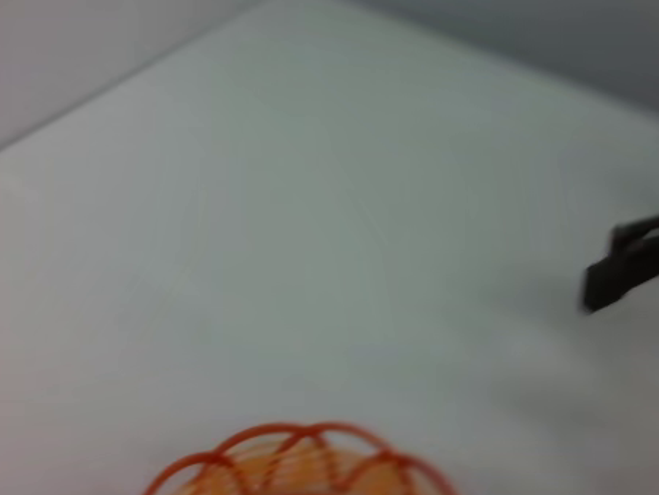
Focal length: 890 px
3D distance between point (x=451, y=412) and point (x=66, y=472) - 7.1 inches
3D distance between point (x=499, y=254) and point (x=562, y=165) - 5.8 inches
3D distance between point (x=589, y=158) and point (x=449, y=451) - 13.6 inches
